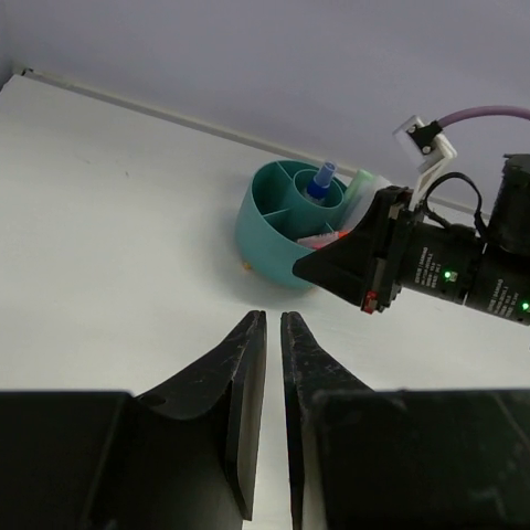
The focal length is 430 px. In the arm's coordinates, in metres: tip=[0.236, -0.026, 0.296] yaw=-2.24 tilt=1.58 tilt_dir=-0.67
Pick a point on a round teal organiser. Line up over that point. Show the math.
Round teal organiser: at (277, 215)
Spot straight below the gripper: (162, 498)
Error right in the picture: about 0.072 m
Error up in the picture: about 0.291 m
Picture right, in the arm's axes = (cos(yaw), sin(yaw)) = (cos(-2.24), sin(-2.24)) = (-0.620, -0.784)
Picture up, in the arm's axes = (-sin(yaw), cos(yaw)) = (0.784, -0.620)
Move = error right * picture right + error up * picture up = 0.072 * (-0.620, -0.784) + 0.291 * (0.784, -0.620) = (0.184, -0.237) m
Target = tip + move = (0.236, -0.026) + (0.184, -0.237) = (0.420, -0.263) m
Distance to move = sqrt(0.184^2 + (-0.237)^2) = 0.300 m
Lined up already (within 0.02 m)? 0.300 >= 0.02, so no
